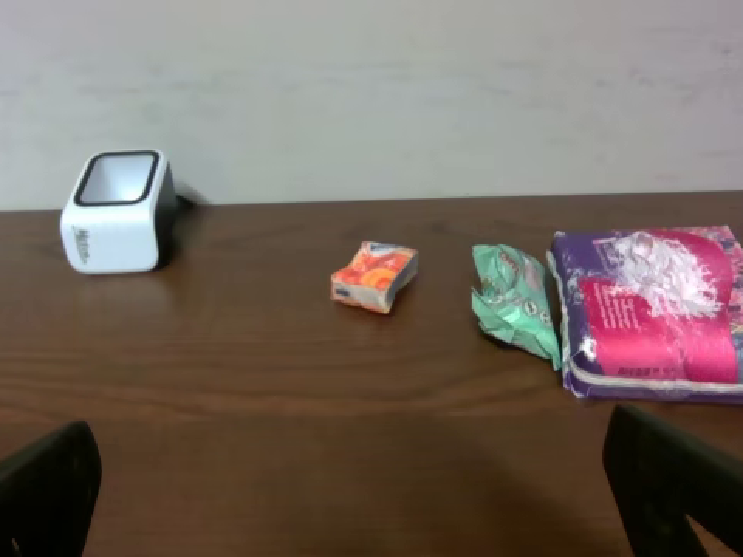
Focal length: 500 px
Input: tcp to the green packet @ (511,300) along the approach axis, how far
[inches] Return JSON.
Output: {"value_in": 9.8}
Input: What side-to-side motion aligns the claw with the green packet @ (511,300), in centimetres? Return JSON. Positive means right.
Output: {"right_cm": 12.1}
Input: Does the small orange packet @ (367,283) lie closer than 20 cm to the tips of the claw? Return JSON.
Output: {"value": false}
